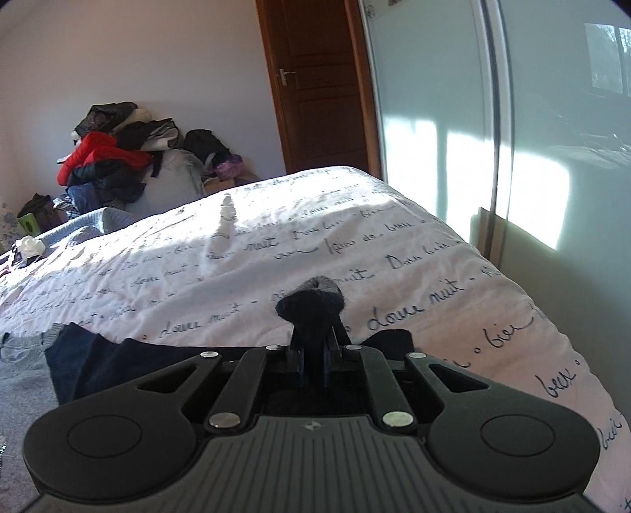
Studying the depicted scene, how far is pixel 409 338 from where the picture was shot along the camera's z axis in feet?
0.687

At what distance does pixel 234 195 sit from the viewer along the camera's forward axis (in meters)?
0.586

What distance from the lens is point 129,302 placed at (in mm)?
328

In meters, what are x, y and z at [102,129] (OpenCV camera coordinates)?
(-1.355, -0.868, 1.407)

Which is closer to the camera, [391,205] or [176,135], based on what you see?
[391,205]

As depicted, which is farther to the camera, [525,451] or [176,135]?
[176,135]

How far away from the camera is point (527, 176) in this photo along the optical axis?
0.513 m

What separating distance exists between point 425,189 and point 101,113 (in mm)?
2024

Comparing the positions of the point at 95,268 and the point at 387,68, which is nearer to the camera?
the point at 95,268

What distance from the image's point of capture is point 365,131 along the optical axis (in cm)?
130.5

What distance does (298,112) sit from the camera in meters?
2.139

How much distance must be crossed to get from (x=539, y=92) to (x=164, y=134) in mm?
2144

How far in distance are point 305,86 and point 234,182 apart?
3.159 ft

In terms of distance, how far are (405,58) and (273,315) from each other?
1.032 metres

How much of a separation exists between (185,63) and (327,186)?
6.973 ft

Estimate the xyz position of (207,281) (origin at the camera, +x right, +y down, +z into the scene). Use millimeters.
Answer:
(-119, 20, 323)

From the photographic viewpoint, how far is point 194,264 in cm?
38.1

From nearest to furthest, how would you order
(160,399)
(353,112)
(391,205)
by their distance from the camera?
(160,399) → (391,205) → (353,112)

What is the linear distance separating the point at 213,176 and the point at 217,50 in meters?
1.060

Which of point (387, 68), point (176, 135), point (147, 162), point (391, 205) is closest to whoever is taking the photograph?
point (391, 205)

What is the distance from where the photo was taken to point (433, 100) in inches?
30.33

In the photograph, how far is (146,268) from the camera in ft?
1.319

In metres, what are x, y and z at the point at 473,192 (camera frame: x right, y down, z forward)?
(0.457, -0.202, 0.732)
